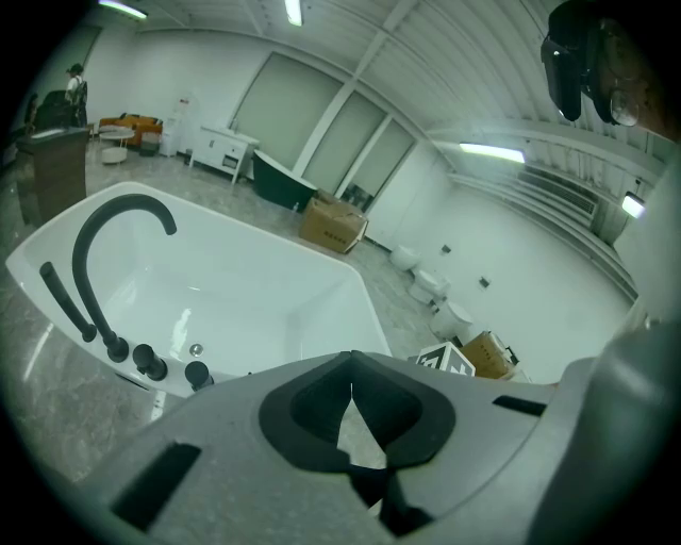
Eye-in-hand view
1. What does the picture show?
A fisheye view from behind a gripper shows a white bathtub with black fittings in a bright room that looks like a bathroom showroom.
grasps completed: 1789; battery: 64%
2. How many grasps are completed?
1789 grasps have been completed.
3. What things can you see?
I can see a white bathtub, a black curved faucet, a dark green tub, cardboard boxes, toilets along the wall, a white cabinet, an orange sofa, ceiling lights and people.
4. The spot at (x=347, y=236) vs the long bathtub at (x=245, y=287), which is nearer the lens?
long bathtub at (x=245, y=287)
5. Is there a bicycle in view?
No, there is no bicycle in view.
